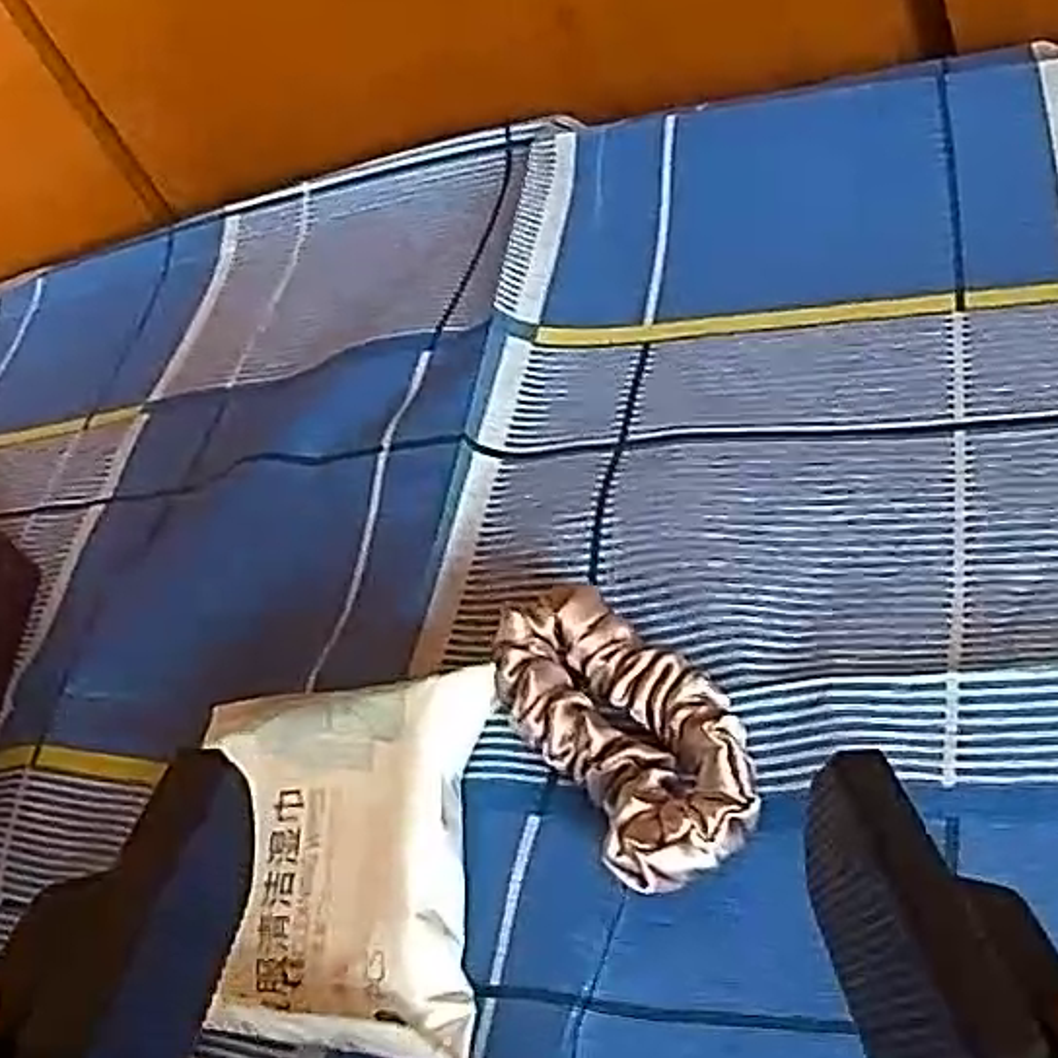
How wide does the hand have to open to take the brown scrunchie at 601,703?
Probably around 0.039 meters.
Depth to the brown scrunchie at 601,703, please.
Its depth is about 0.261 meters.
